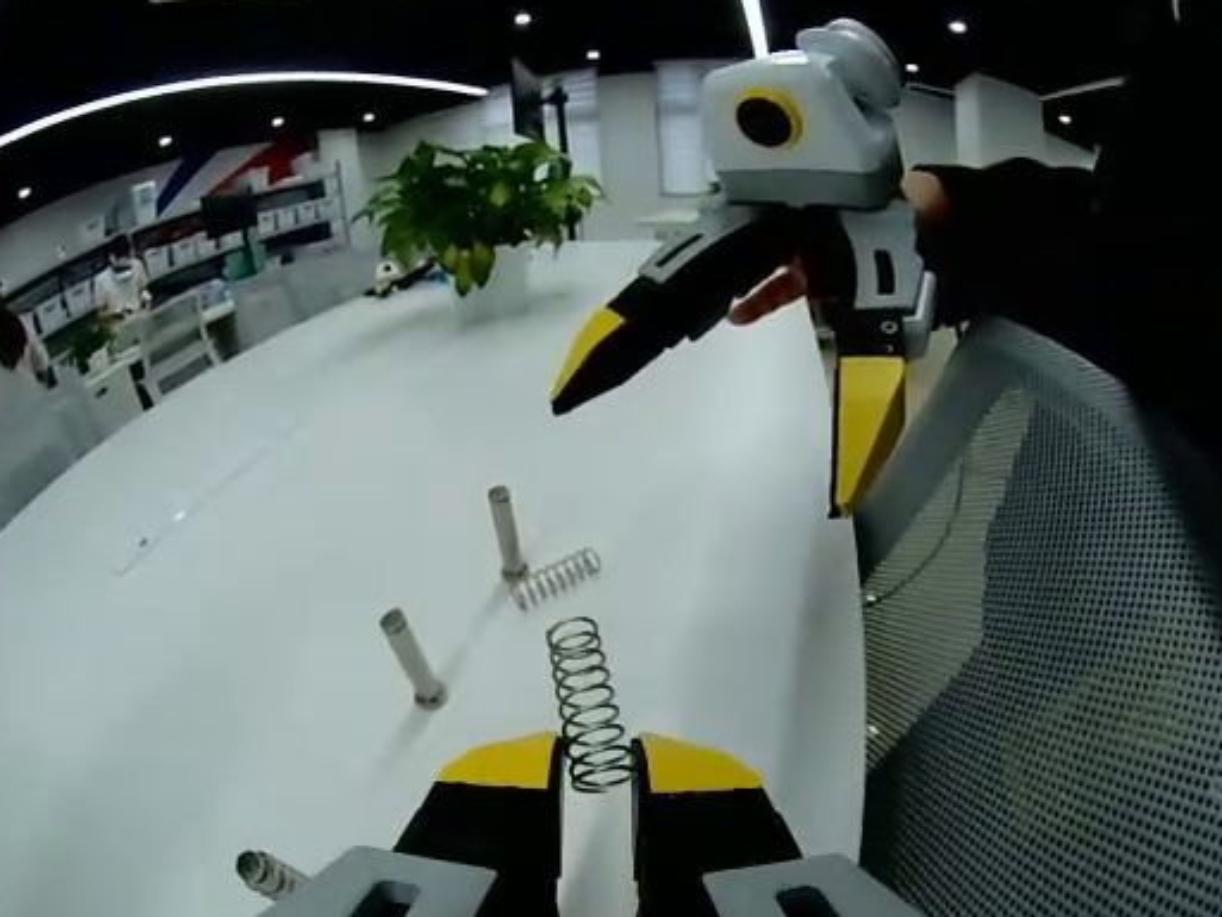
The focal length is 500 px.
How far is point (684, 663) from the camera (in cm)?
23.4
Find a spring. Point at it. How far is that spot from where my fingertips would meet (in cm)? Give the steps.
Where the fingertips would meet: at (623, 738), depth: about 11.6 cm
Spring: at (568, 572), depth: about 29.0 cm
Ahead = object depth - fingertip depth = 29.0 - 11.6 = 17.4 cm
Right of the fingertips: about -2.7 cm
Down from the fingertips: about -1.8 cm
Straight-line distance = sqrt(ahead^2 + right^2 + down^2) = sqrt(17.4^2 + (-2.7)^2 + (-1.8)^2) = 17.7 cm
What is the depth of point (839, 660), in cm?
22.5
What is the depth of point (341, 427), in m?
0.492
